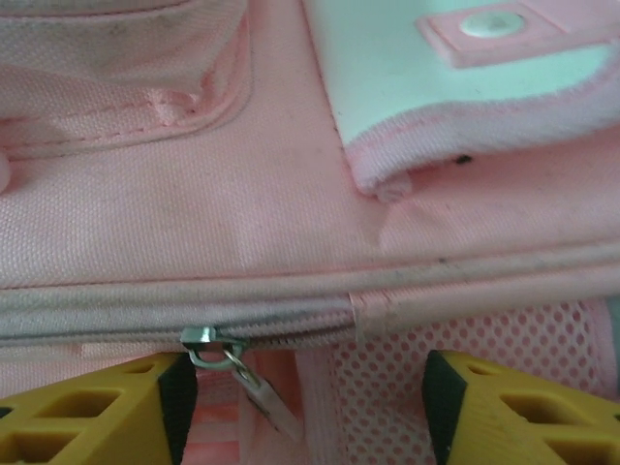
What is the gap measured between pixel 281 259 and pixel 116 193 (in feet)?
0.14

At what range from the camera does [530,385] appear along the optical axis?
0.07m

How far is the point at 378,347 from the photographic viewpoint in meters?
0.09

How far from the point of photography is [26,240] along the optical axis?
8.4 cm

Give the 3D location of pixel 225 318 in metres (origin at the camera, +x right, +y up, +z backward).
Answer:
(-0.020, -0.020, -0.085)

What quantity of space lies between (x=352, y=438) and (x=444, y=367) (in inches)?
1.25

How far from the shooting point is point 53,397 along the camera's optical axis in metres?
0.07

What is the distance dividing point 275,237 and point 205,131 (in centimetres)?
3.5

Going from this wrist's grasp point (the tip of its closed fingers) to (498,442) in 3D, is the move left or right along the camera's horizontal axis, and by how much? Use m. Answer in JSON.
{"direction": "right", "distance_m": 0.029}

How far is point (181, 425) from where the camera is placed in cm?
8.5

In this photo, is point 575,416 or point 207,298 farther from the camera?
point 207,298

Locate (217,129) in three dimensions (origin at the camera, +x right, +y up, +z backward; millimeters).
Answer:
(-24, 26, -97)

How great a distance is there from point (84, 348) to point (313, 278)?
2.31 inches

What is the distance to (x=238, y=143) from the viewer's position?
0.315 ft

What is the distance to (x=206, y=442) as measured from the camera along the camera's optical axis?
0.324 feet

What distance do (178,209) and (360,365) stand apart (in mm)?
58

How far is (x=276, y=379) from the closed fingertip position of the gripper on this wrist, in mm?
11

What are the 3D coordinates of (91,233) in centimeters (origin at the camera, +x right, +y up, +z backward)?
(-5.0, -0.1, -8.5)

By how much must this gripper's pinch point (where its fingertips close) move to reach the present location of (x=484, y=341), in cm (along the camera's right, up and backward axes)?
(4.3, 0.7, -0.3)

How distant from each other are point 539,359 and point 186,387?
88mm

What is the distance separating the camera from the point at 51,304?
8.4cm

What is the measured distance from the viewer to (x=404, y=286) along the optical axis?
89mm

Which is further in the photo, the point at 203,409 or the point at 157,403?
the point at 203,409
